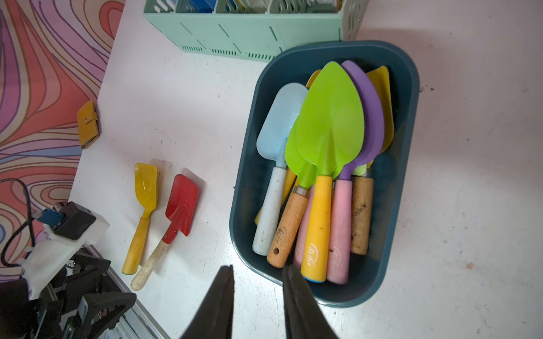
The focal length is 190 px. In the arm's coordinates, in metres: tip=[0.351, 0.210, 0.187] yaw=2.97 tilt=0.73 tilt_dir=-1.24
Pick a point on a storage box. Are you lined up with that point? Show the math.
Storage box: pixel (295, 64)
Where the gripper would land, going straight down: (307, 237)
Gap right in the image: about -0.009 m
Gap up in the image: about 0.190 m
Image right, in the arm's axes = (cos(yaw), sin(yaw)) = (cos(2.97), sin(2.97)) = (-0.985, 0.171)
Image up, in the arm's axes = (-sin(yaw), cos(yaw)) = (-0.171, -0.985)
Move = gap right * image right + gap up * image up = -0.009 * (-0.985, 0.171) + 0.190 * (-0.171, -0.985) = (-0.024, -0.189) m
Target = tip + move = (0.351, 0.210) + (-0.024, -0.189) = (0.327, 0.021) m
Distance to move = sqrt((-0.024)^2 + (-0.189)^2) = 0.191 m
Lined up (within 0.02 m)? 0.191 >= 0.02, so no
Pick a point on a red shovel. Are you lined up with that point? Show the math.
Red shovel: pixel (183, 195)
Where the gripper would land, going straight down: (307, 237)
Gap right in the image: about -0.228 m
Gap up in the image: about 0.044 m
Image right, in the arm's axes = (cos(yaw), sin(yaw)) = (cos(2.97), sin(2.97)) = (-0.985, 0.171)
Image up, in the arm's axes = (-sin(yaw), cos(yaw)) = (-0.171, -0.985)
Move = gap right * image right + gap up * image up = -0.228 * (-0.985, 0.171) + 0.044 * (-0.171, -0.985) = (0.217, -0.082) m
Target = tip + move = (0.351, 0.210) + (0.217, -0.082) = (0.568, 0.128) m
Distance to move = sqrt(0.217^2 + (-0.082)^2) = 0.232 m
Lined up (within 0.02 m)? 0.232 >= 0.02, so no
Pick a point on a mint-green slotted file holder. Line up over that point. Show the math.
Mint-green slotted file holder: pixel (236, 34)
Where the gripper would land, going straight down: (307, 237)
Gap right in the image: about -0.089 m
Gap up in the image: about 0.250 m
Image right, in the arm's axes = (cos(yaw), sin(yaw)) = (cos(2.97), sin(2.97)) = (-0.985, 0.171)
Image up, in the arm's axes = (-sin(yaw), cos(yaw)) = (-0.171, -0.985)
Move = gap right * image right + gap up * image up = -0.089 * (-0.985, 0.171) + 0.250 * (-0.171, -0.985) = (0.045, -0.261) m
Target = tip + move = (0.351, 0.210) + (0.045, -0.261) = (0.396, -0.051) m
Distance to move = sqrt(0.045^2 + (-0.261)^2) = 0.265 m
Already lined up (within 0.02 m)? 0.265 >= 0.02, so no
